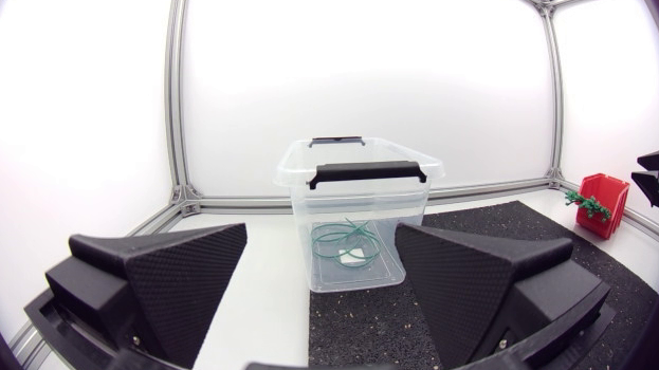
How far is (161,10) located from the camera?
0.385 m

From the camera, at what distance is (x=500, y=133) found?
632 mm

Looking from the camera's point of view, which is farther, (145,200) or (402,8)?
(402,8)

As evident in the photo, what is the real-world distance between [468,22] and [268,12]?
0.605 m

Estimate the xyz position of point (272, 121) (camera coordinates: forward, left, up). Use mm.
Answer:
(590, 147, 164)

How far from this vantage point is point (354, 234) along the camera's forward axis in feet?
0.895

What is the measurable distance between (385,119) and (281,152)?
28.7 cm

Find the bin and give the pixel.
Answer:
[355, 221]

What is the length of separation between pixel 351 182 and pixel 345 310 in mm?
164

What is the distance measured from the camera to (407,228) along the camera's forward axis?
0.097 meters

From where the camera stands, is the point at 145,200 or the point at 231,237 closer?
the point at 231,237

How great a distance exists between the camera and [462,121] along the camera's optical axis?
0.615 meters

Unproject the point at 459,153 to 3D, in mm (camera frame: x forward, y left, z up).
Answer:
(642, -393, 87)

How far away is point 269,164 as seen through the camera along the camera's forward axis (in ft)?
2.038

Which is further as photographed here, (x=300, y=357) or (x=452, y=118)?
(x=452, y=118)

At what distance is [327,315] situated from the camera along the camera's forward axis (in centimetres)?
26.5

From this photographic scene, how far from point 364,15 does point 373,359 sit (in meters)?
0.711

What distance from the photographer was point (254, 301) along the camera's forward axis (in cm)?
29.5
